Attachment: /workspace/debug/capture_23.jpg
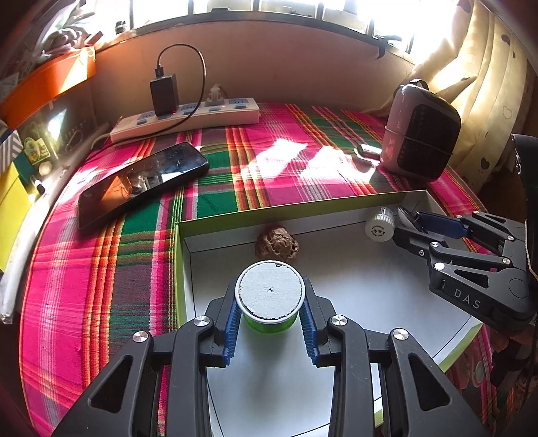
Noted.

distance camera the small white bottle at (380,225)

about 15.4 centimetres

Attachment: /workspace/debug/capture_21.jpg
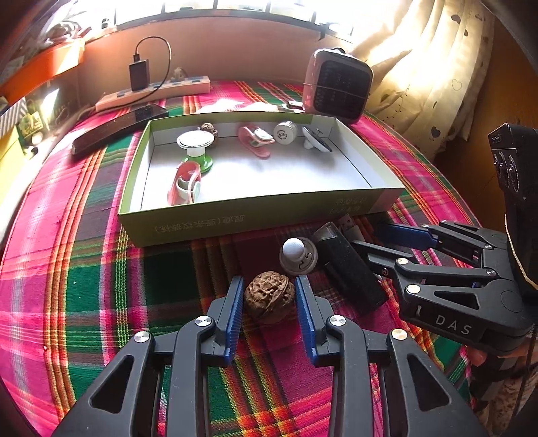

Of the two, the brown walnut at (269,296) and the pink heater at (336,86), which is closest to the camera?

the brown walnut

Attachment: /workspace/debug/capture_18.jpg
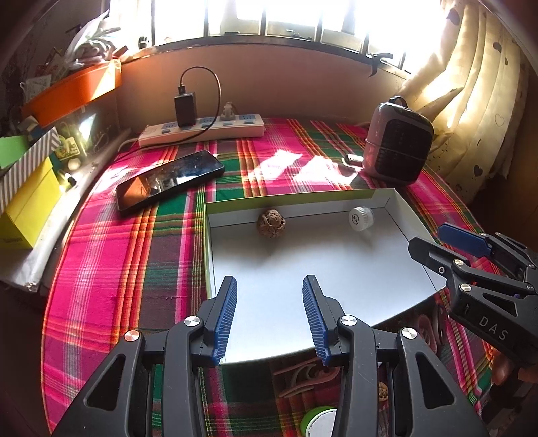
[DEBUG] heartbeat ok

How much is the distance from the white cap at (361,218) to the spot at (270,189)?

about 12.0 centimetres

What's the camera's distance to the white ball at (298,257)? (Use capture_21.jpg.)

about 11.9 centimetres

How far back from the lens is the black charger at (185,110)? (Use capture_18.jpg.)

about 32.2 centimetres

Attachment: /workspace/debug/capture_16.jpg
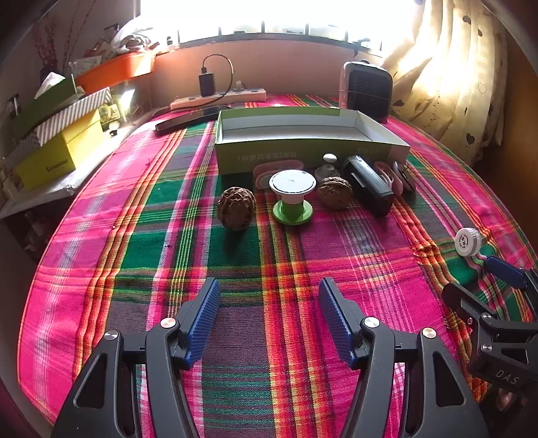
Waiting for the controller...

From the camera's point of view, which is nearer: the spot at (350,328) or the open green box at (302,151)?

the spot at (350,328)

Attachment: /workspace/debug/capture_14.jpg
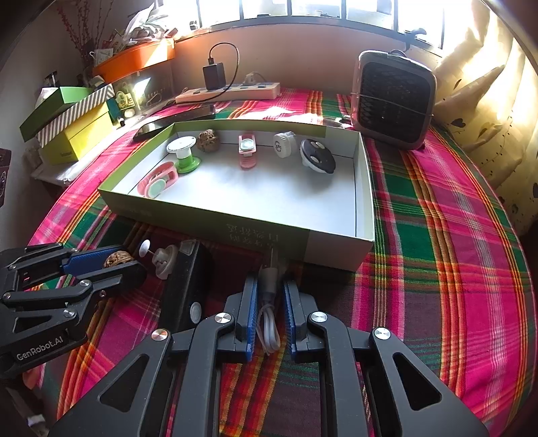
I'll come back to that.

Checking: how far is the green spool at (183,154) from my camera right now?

about 20.0 centimetres

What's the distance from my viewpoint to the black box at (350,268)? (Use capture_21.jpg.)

about 12.3 centimetres

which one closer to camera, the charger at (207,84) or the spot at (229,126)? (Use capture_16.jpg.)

the spot at (229,126)

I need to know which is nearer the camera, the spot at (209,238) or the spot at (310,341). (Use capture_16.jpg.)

the spot at (310,341)

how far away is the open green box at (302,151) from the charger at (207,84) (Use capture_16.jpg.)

about 41.9 centimetres

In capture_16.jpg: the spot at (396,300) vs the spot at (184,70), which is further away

the spot at (184,70)

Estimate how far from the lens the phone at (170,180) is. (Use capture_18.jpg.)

about 25.3 centimetres

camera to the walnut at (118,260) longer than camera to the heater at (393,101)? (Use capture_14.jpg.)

no

